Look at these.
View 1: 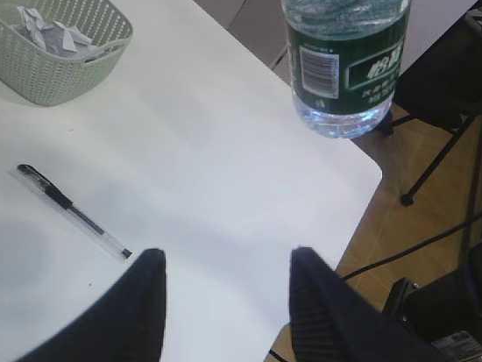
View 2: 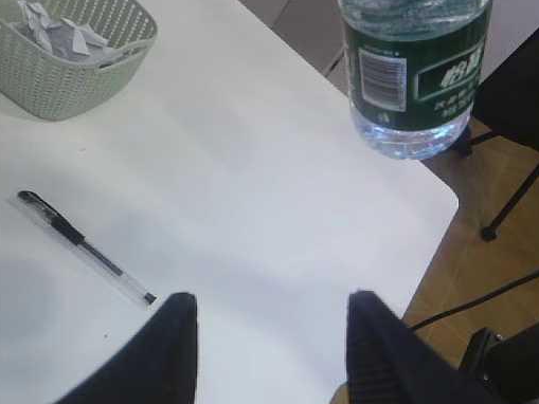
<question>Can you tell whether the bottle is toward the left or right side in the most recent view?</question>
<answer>right</answer>
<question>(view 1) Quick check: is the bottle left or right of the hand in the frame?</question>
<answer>right</answer>
